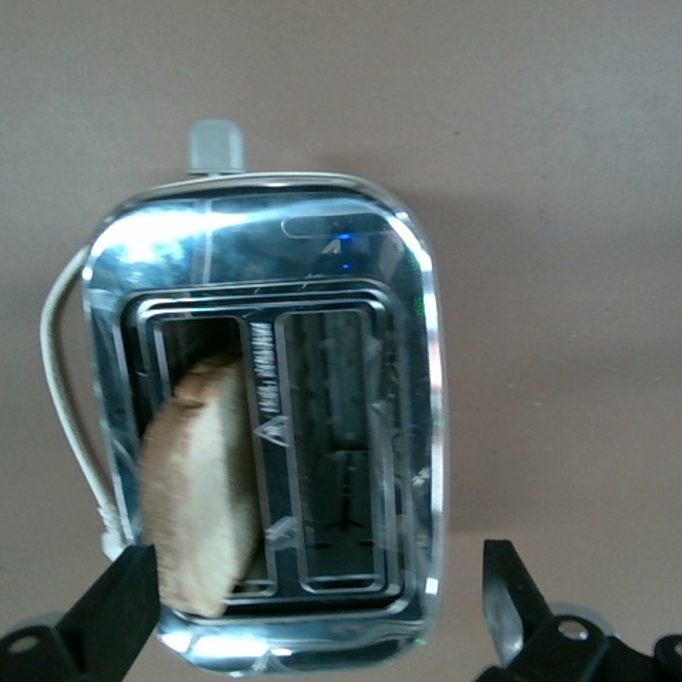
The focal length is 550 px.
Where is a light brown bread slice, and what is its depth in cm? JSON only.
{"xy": [198, 475], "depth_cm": 21.6}
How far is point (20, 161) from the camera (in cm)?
38.5
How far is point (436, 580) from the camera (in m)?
0.27
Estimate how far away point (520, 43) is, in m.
0.36
